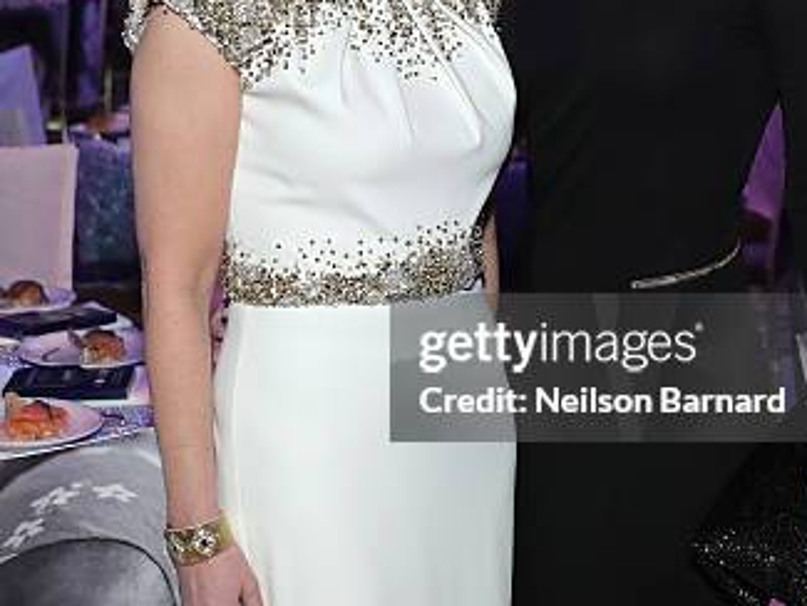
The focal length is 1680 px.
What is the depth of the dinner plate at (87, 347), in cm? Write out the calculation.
Edges: (18, 352), (142, 340)
Actual size ≈ 18.9 cm
Apparent size = sqrt((142 - 18)^2 + (352 - 340)^2) = 125 px
Depth = focal length * actual size / apparent size = 1680 * 18.9 / 125 = 254.0 cm
